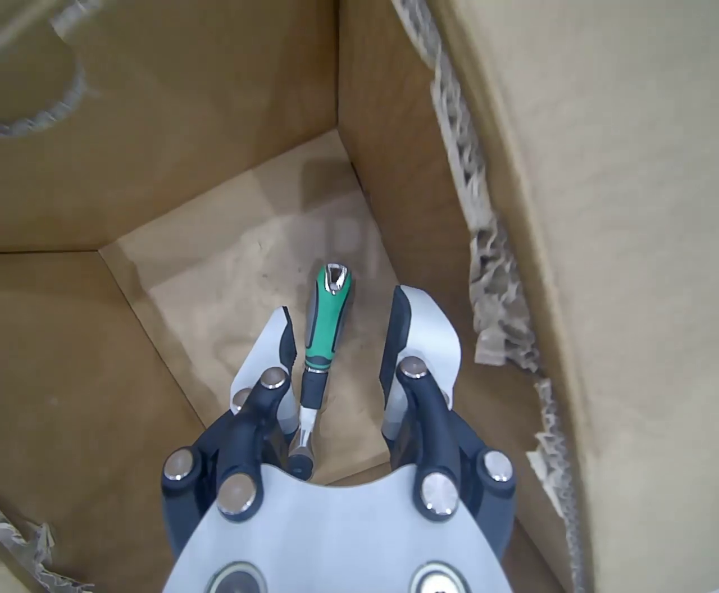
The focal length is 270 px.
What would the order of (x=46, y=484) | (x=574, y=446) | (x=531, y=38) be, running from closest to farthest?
(x=531, y=38) < (x=574, y=446) < (x=46, y=484)

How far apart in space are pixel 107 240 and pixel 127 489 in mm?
176

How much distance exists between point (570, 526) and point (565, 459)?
3.5 cm

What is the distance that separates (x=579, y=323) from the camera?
0.230 ft

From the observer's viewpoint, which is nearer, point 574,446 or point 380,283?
point 574,446

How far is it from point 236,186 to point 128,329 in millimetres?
140

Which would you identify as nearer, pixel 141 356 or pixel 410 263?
pixel 410 263

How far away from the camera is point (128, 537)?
0.155 metres

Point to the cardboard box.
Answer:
[169, 140]

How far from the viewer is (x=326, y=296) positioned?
8.11 inches

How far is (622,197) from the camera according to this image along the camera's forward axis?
0.202 ft

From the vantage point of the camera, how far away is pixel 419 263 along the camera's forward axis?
6.08 inches

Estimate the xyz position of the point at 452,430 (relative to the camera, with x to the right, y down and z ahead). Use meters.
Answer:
(0.028, 0.034, 0.071)

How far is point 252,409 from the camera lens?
0.078 m

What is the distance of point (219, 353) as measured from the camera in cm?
23.7

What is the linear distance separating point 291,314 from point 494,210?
0.598 feet

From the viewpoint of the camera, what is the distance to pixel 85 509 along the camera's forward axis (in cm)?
14.0

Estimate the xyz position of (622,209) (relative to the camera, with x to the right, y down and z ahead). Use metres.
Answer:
(0.071, -0.024, 0.062)
